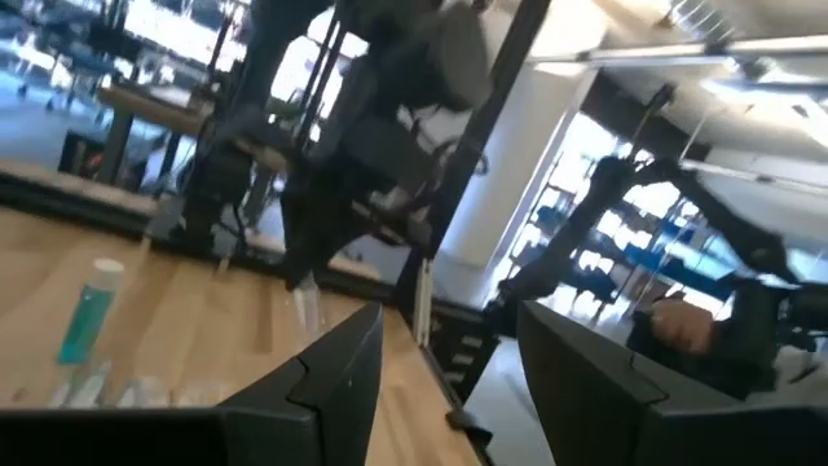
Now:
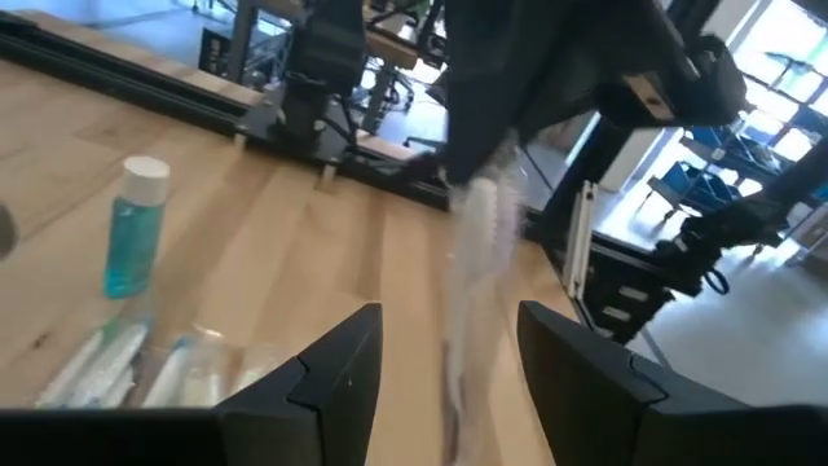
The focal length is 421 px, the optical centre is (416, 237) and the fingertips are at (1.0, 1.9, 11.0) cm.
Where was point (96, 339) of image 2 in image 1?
[66, 388]
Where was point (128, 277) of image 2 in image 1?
[81, 347]
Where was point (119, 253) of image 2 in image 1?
[77, 328]
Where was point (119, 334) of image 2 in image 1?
[84, 382]
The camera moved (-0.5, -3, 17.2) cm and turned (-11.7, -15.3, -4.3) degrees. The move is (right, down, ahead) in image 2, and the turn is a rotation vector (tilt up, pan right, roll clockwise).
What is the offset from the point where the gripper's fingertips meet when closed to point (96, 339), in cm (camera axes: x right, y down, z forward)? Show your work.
Same point in image 1: (66, 388)
Lens distortion: small
Corrected for the turn = (66, 388) rotated by (11.7, 15.3, 4.3) degrees = (229, 263)
Shift in x = 229 - 96 = 133 px
Pixels from centre = 229 - 416 = -187 px
Depth = (focal length * move right - pixels from centre * move ahead) / shift = (421 * (-0.5) - (-187) * 17.2) / 133 = (-210.5 - (-3216.4)) / 133 = 3005.9 / 133 = 22.6 cm
Right of the camera ~ -17.4 cm
Down from the camera ~ 5.6 cm
Offset = (right, down, depth) - fingertips = (-17.4, 5.6, 22.6) - (1.0, 1.9, 11.0) = (-18.4, 3.7, 11.6) cm
Between the fingers? no
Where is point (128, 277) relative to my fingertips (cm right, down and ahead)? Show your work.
Same point in image 1: (81, 347)
Lens distortion: small
Corrected for the turn = (81, 347) rotated by (11.7, 15.3, 4.3) degrees = (238, 232)
Shift in x = 238 - 128 = 110 px
Pixels from centre = 238 - 416 = -178 px
Depth = (focal length * move right - pixels from centre * move ahead) / shift = (421 * (-0.5) - (-178) * 17.2) / 110 = (-210.5 - (-3061.6)) / 110 = 2851.1 / 110 = 25.9 cm
Right of the camera ~ -17.9 cm
Down from the camera ~ 2.5 cm
Offset = (right, down, depth) - fingertips = (-17.9, 2.5, 25.9) - (1.0, 1.9, 11.0) = (-18.9, 0.6, 14.9) cm
Between the fingers? no
